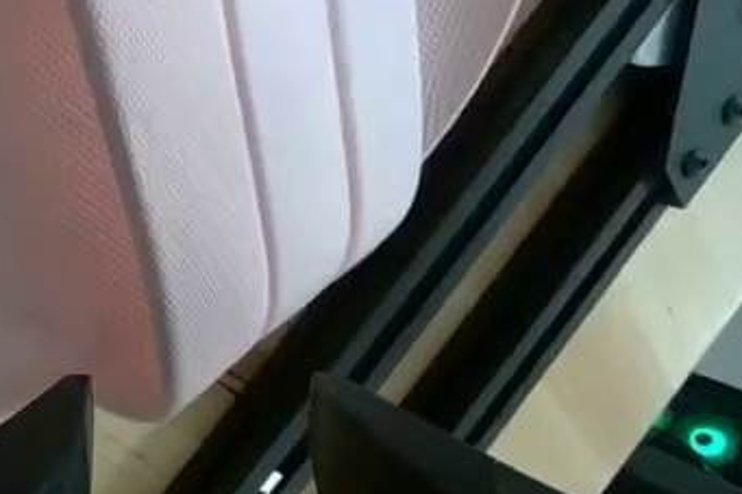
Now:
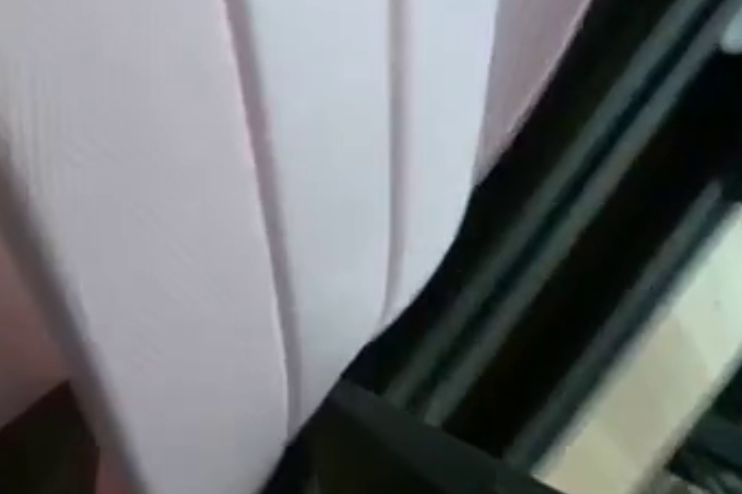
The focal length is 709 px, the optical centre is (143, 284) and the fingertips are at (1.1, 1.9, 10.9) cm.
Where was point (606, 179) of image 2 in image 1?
[542, 165]
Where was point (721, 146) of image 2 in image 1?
[644, 151]
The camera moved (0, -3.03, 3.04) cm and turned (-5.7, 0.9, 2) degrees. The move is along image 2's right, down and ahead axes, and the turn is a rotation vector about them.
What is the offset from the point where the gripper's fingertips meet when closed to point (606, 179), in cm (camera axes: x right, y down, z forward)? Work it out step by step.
Same point in image 1: (542, 165)
Lens distortion: small
With the camera's turn undone = (542, 165) rotated by (5.7, -0.9, -2) degrees = (531, 78)
Parallax in y = 78 - 179 = -101 px
Pixels from centre = 78 - 284 = -206 px
Depth = (focal length * move down - pixels from centre * move ahead) / parallax = (709 * (-3.03) - (-206) * 3.04) / (-101) = (-2148.27 - (-626.24)) / (-101) = -1522.03 / (-101) = 15.1 cm
Right of the camera = (x - centre x) * depth / focal length = (606 - 143) * 15.1 / 709 = 9.9 cm
Down from the camera = (y - centre y) * depth / focal length = (179 - 284) * 15.1 / 709 = -2.2 cm
From the fingertips = (right, down, depth) - fingertips = (9.9, -2.2, 15.1) - (1.1, 1.9, 10.9) = (8.8, -4.1, 4.2) cm
Is that point where the fingertips would close? no
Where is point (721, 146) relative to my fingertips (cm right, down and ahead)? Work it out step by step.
Same point in image 1: (644, 151)
Lens distortion: small
With the camera's turn undone = (644, 151) rotated by (5.7, -0.9, -2) degrees = (634, 61)
Parallax in x = 634 - 721 = -87 px
Pixels from centre = 634 - 143 = 491 px
Depth = (focal length * move right - pixels from centre * move ahead) / parallax = (709 * 0 - 491 * 3.04) / (-87) = (0 - 1492.64) / (-87) = -1492.64 / (-87) = 17.2 cm
Right of the camera ≈ 14.3 cm
Down from the camera ≈ -3.4 cm
From the fingertips = (right, down, depth) - fingertips = (14.3, -3.4, 17.2) - (1.1, 1.9, 10.9) = (13.2, -5.3, 6.3) cm
Is that point where the fingertips would close? no
